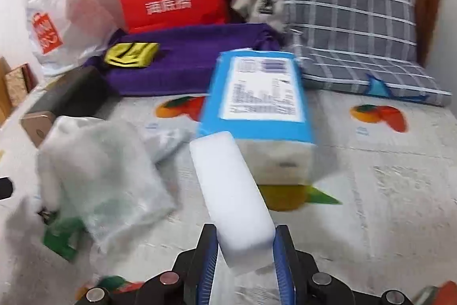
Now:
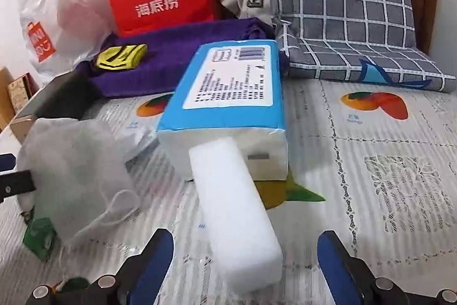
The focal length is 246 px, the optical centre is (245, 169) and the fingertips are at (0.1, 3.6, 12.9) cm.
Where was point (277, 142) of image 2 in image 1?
[305, 154]
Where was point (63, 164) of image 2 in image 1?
[92, 164]
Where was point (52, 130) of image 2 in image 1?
[78, 130]
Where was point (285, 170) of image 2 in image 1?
[308, 176]
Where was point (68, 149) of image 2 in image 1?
[97, 149]
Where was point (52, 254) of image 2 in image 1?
[80, 253]
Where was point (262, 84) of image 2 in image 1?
[290, 99]
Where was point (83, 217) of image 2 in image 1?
[116, 217]
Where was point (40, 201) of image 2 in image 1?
[68, 201]
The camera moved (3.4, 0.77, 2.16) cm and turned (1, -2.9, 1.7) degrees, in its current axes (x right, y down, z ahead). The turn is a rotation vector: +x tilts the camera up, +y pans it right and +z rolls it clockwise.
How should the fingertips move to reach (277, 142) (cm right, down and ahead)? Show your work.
In image 1: (305, 154)
Lens distortion: small
Corrected for the turn = (305, 154) rotated by (-1, 2.9, -1.7) degrees = (318, 156)
Disparity in x = 318 − 277 = 41 px
Pixels from centre = 318 − 245 = 73 px
Depth = (focal length × move right − pixels from centre × move ahead) / disparity = (246 × 3.4 − 73 × 2.16) / 41 = (836.4 − 157.68) / 41 = 678.72 / 41 = 16.6 cm
Right of the camera = (x − centre x) × depth / focal length = (277 − 245) × 16.6 / 246 = 2.2 cm
Down from the camera = (y − centre y) × depth / focal length = (142 − 169) × 16.6 / 246 = -1.8 cm
Offset = (right, down, depth) − fingertips = (2.2, -1.8, 16.6) − (0.1, 3.6, 12.9) = (2.1, -5.4, 3.7) cm
Between the fingers? no
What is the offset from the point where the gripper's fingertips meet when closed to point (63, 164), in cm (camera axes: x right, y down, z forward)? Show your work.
In image 1: (92, 164)
Lens distortion: too large to triangulate
Estimated depth ≈ 16.4 cm
Right of the camera ≈ -15.3 cm
Down from the camera ≈ -0.4 cm
Offset = (right, down, depth) − fingertips = (-15.3, -0.4, 16.4) − (0.1, 3.6, 12.9) = (-15.4, -4.0, 3.5) cm
Between the fingers? no
